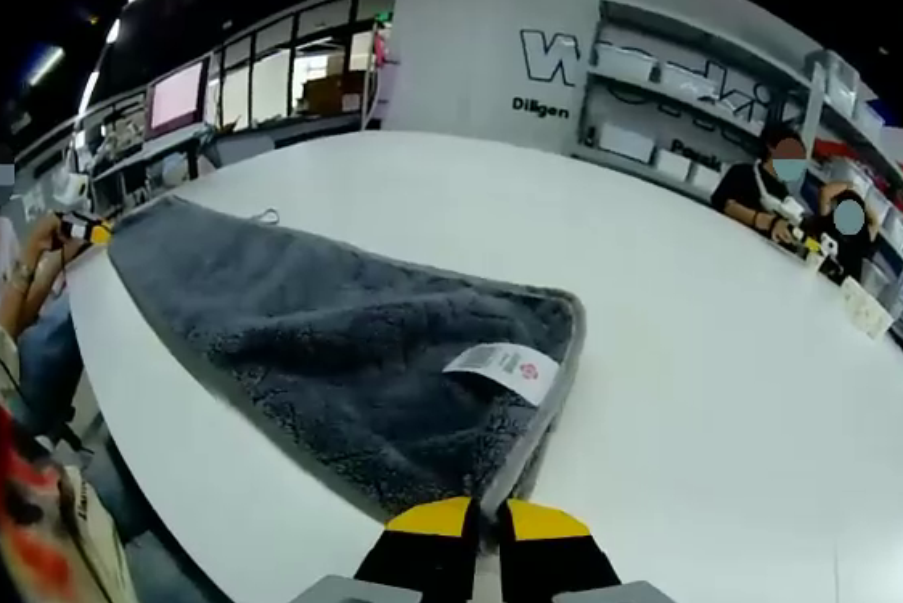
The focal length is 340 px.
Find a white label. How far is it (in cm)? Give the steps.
Pixel: (519, 369)
Endpoints: (464, 351), (551, 383)
Span in pixels = √((551 − 464)² + (383 − 351)²) = 93 px
Real span ≈ 4.6 cm
Depth = focal length × real span ÷ span in pixels = 340 × 4.6 ÷ 93 = 16.8 cm
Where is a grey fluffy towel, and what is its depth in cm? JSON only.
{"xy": [330, 338], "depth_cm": 17.4}
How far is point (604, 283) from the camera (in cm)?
29.4
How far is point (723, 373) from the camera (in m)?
0.219
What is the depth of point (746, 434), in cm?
17.4
